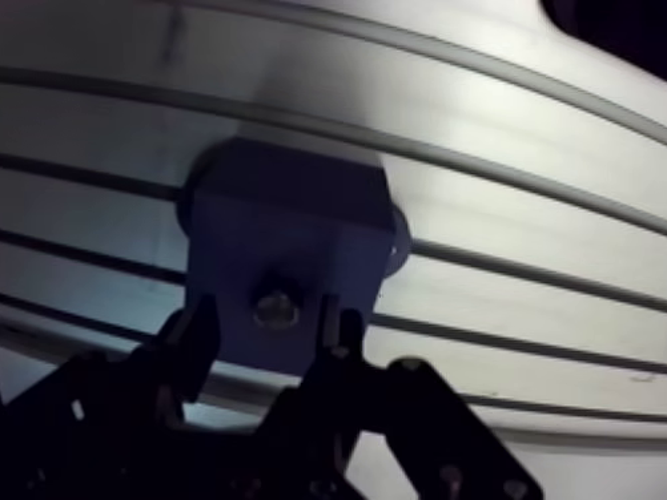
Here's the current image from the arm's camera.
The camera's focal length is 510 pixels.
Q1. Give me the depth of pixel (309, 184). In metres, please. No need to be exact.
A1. Looking through the camera, pixel (309, 184) is about 0.21 m away.

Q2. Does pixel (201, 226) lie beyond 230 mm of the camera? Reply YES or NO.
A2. NO.

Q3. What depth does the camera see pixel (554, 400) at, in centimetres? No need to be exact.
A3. In this image, the depth of pixel (554, 400) is roughly 32 cm.

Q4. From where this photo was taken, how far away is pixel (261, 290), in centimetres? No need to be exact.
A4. The depth of pixel (261, 290) is 19 cm.

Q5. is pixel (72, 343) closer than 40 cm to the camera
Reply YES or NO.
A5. YES.

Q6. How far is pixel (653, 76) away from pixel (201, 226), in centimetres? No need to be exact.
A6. A string stretched from pixel (653, 76) to pixel (201, 226) would measure 23 cm.

